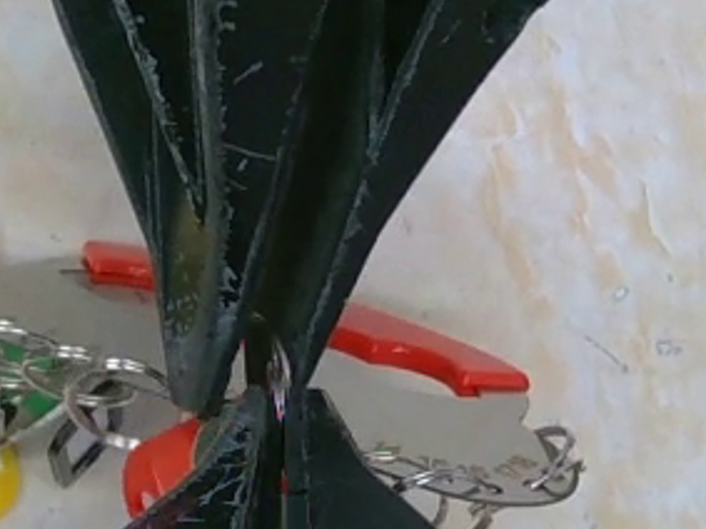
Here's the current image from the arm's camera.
By my estimate, pixel (594, 455) is 31 centimeters from the camera.
The estimated distance from pixel (325, 138) to pixel (689, 41) is 27 centimeters.
When pixel (607, 160) and pixel (325, 138) are compared by camera distance, the farther is pixel (607, 160).
The depth of pixel (387, 108) is 13 centimeters.
Between pixel (450, 288) and pixel (689, 41), the one lying at greater depth is pixel (689, 41).
Pixel (98, 225) appears at a camera distance of 26 centimeters.
